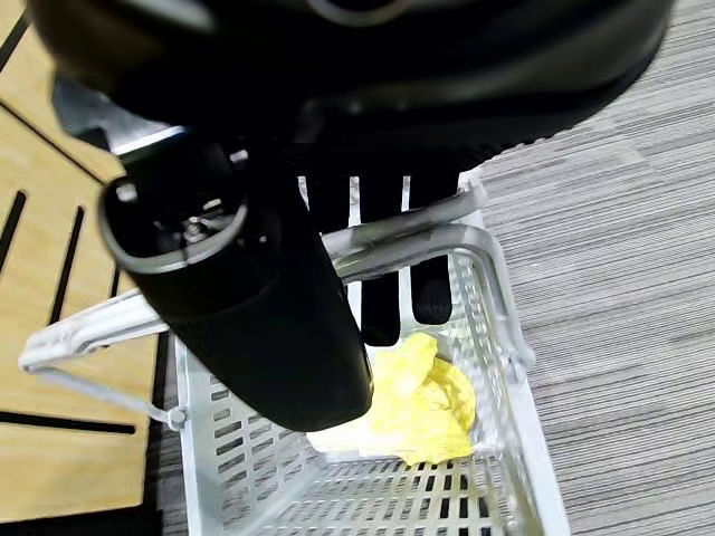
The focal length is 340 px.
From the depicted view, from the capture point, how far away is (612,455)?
48.8cm

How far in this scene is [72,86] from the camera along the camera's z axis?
5.0 cm

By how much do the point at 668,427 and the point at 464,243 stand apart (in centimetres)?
62.1

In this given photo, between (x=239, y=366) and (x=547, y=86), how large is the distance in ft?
0.244

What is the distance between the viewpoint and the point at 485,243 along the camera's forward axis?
103 millimetres

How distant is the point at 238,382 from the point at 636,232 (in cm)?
79.9

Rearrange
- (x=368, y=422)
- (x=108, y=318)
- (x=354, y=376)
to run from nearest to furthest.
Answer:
(x=354, y=376), (x=108, y=318), (x=368, y=422)

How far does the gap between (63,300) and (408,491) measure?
1.903 ft

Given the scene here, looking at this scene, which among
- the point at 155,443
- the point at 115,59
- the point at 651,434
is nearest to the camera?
the point at 115,59

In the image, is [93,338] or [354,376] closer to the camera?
[354,376]

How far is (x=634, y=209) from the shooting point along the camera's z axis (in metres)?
0.661

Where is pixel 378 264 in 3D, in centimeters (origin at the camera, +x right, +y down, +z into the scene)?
(0.7, -0.5, 10.6)

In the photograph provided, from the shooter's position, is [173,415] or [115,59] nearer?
[115,59]

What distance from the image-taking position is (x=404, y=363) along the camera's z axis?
369 mm

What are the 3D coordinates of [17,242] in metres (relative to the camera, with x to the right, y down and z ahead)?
(-0.496, -0.053, 0.485)

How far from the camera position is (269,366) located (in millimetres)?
76

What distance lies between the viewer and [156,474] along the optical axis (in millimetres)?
605

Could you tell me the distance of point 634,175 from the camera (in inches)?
27.34

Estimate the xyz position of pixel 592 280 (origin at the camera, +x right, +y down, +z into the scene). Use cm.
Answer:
(43.3, 0.4, 61.3)

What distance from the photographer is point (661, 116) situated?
74.7 cm

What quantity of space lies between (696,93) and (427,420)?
1.009 meters

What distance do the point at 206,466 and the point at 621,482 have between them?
556mm

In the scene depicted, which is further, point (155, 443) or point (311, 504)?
point (155, 443)
